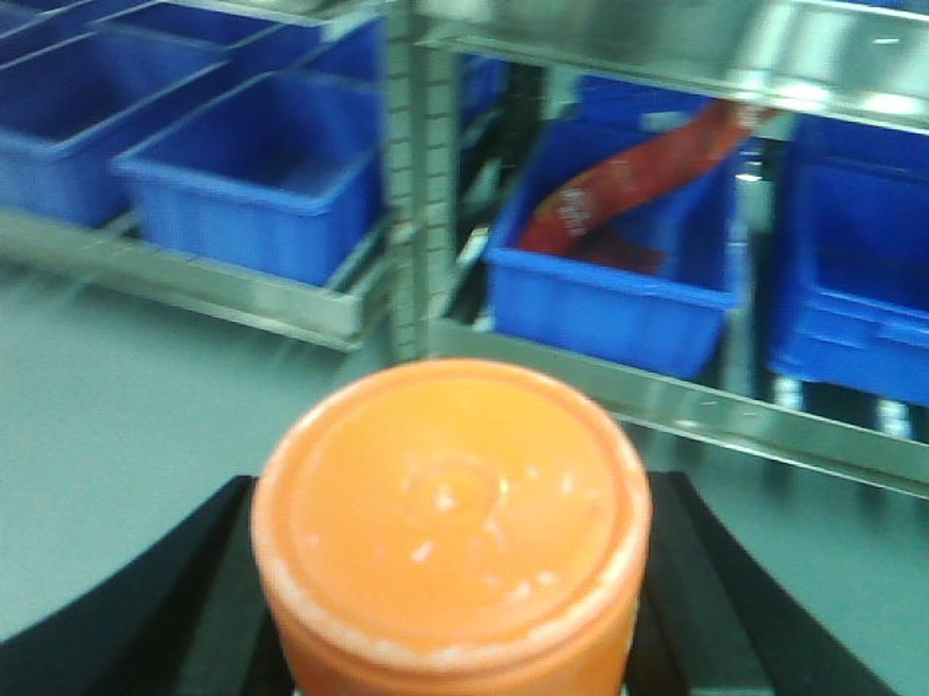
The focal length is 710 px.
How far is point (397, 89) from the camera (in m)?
1.016
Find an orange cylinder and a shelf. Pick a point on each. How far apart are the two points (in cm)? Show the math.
Orange cylinder: at (452, 508), depth: about 9.1 cm
Shelf: at (624, 393), depth: about 114.3 cm
Offset across the image: about 30.2 cm
Depth offset = 114.3 - 9.1 = 105.2 cm
Distance = sqrt(offset across the image^2 + depth offset^2) = sqrt(30.2^2 + 105.2^2) = 109.4 cm
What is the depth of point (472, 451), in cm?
9.8
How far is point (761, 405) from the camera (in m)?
1.085
